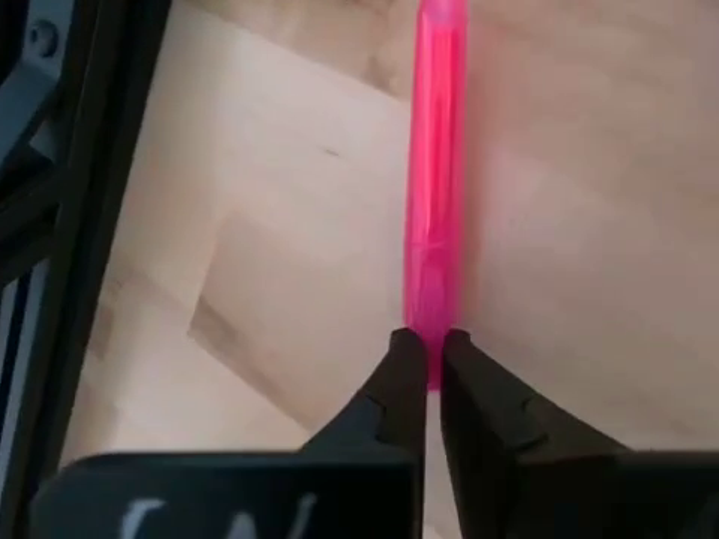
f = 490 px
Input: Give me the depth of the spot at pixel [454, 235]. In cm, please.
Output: ~10.3 centimetres
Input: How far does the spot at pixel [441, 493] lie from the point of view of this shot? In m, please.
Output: ~0.120 metres
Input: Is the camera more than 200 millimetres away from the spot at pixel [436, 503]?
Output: No
